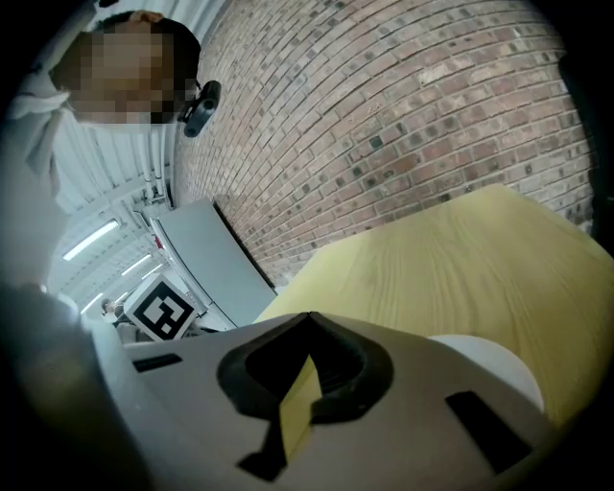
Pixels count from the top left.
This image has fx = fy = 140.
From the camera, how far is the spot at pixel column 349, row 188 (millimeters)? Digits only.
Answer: 586
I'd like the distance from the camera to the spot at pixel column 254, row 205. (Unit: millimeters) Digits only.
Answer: 971
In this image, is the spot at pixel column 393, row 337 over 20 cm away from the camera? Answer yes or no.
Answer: No.
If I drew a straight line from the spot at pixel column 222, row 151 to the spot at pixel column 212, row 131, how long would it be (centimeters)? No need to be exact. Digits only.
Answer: 20
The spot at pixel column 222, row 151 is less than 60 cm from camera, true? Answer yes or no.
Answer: No.
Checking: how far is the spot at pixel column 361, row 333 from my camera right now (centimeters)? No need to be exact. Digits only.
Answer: 7
